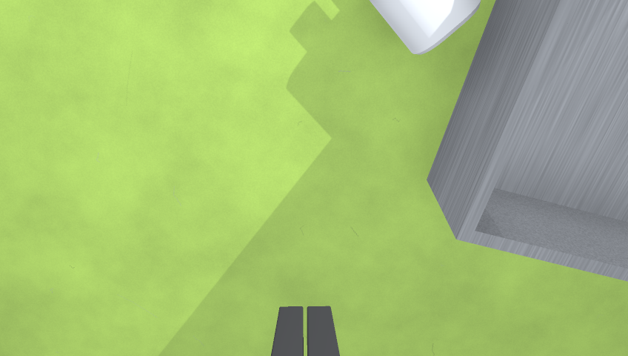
Measured from the camera, the spot at pixel (26,174) is 316 mm away.
In camera coordinates, the spot at pixel (462,238) has a depth of 242 mm.
In the depth comparison of the spot at pixel (95,7) and the spot at pixel (460,285), the closer one is the spot at pixel (95,7).
